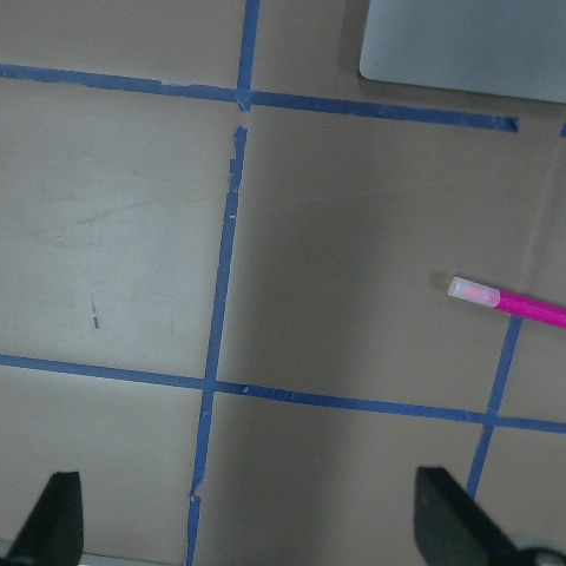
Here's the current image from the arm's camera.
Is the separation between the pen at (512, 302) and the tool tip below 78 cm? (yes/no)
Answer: Yes.
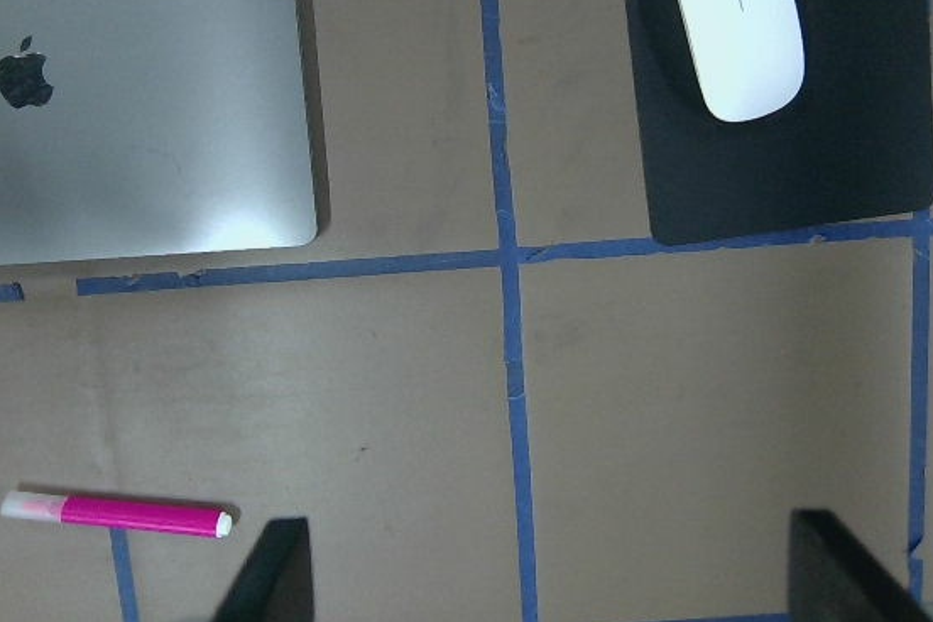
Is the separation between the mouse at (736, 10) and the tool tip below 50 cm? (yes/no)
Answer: Yes.
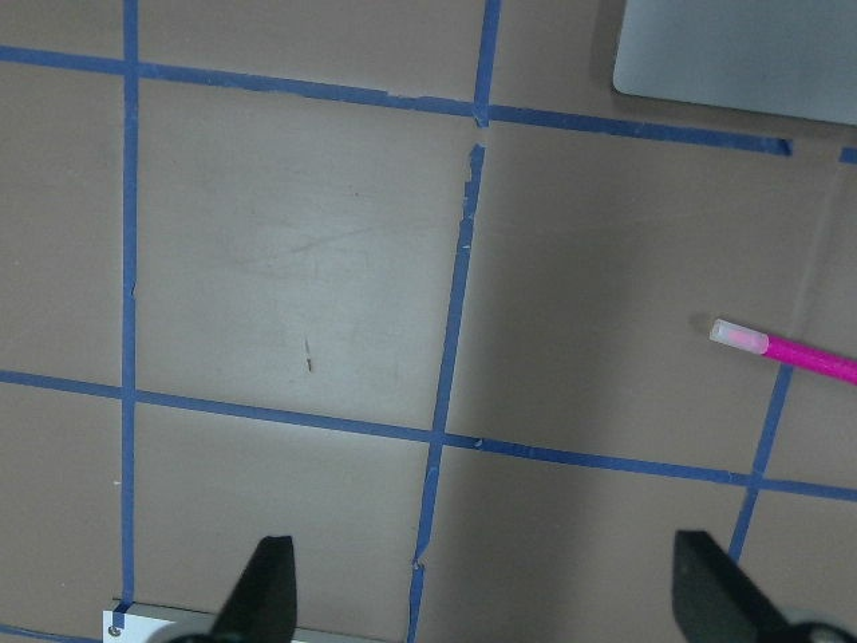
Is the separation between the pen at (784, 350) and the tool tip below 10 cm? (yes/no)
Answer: No.
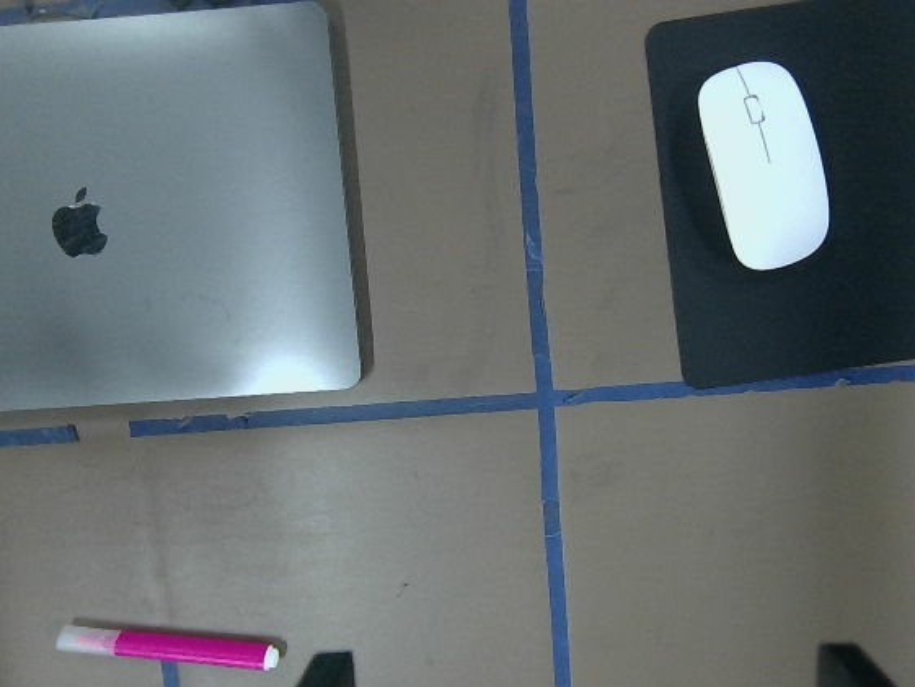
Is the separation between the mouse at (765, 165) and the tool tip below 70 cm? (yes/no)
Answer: Yes.
